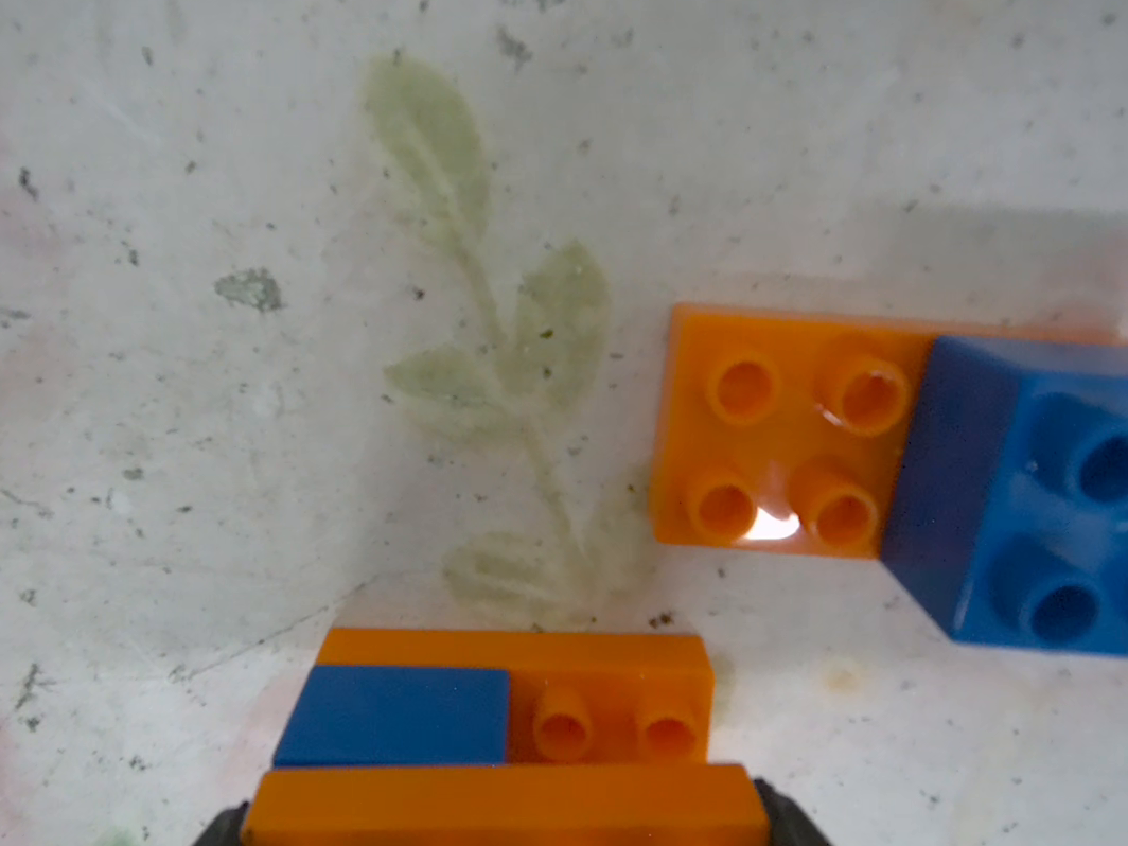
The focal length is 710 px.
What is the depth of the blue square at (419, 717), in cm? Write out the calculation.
Physical span ~ 3.1 cm
Edges: (291, 717), (507, 717)
Span in pixels = 507 - 291 = 216 px
Distance from the camera = focal length * physical span / span in pixels = 710 * 3.1 / 216 = 10.2 cm
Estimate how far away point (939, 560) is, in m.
0.088
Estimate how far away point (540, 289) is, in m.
0.104
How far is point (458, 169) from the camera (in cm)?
9.9
